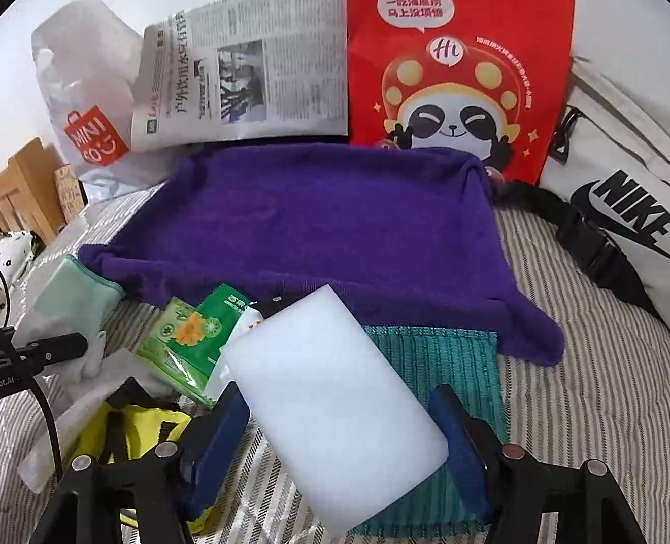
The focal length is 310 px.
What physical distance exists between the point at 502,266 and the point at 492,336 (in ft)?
0.163

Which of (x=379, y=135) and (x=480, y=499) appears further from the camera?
(x=379, y=135)

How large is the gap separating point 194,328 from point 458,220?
0.779ft

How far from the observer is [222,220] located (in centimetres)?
29.9

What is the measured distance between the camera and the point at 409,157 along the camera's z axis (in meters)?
0.314

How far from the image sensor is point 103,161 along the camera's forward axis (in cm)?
32.8

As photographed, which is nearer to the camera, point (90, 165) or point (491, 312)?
point (491, 312)

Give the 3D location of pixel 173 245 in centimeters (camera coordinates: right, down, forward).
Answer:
(-15.8, -2.9, 27.7)

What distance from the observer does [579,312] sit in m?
0.203

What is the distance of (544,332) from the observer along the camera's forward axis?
0.166 m

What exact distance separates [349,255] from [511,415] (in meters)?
0.168

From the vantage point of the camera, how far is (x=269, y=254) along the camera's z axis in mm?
257

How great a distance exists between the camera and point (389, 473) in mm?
79

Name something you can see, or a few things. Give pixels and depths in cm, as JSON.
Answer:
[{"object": "teal cloth", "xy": [439, 367], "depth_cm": 15.9}, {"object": "white sponge block", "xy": [333, 402], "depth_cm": 9.2}]

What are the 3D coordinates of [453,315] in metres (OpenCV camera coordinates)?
(0.070, 0.025, 0.175)

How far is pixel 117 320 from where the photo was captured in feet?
0.731

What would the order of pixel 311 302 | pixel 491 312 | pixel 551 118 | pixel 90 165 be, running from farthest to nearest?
1. pixel 90 165
2. pixel 551 118
3. pixel 491 312
4. pixel 311 302

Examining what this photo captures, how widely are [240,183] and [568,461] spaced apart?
1.305 feet
